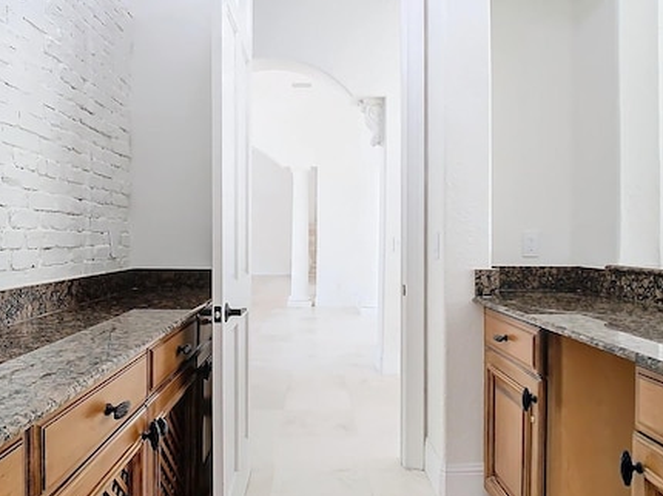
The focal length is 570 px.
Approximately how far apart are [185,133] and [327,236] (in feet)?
20.4

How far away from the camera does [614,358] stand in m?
1.82

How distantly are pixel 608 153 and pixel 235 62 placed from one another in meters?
1.61

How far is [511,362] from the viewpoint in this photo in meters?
2.12

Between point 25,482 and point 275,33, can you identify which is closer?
point 25,482

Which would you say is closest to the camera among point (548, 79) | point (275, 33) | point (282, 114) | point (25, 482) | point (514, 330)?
point (25, 482)

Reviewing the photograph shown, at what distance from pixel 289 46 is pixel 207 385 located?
296 centimetres

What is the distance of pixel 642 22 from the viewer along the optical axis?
7.85ft

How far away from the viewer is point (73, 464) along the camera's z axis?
1.07m

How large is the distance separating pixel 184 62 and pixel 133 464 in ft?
6.47

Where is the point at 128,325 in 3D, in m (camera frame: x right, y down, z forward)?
(-0.60, 0.23, 1.69)

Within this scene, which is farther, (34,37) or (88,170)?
(88,170)

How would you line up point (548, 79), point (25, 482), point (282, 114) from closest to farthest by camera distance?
point (25, 482)
point (548, 79)
point (282, 114)

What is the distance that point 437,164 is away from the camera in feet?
8.35

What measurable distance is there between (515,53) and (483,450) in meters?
1.81

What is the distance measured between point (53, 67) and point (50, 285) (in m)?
0.78

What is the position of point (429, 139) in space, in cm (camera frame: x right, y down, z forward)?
(46, -51, 269)

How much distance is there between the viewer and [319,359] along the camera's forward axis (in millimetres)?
5150

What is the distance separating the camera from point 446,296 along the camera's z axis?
2446 mm

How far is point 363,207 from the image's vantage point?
8.41 metres

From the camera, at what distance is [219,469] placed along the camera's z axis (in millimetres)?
1881

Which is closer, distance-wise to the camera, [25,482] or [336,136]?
[25,482]

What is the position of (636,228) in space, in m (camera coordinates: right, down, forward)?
(1.26, -0.08, 2.41)
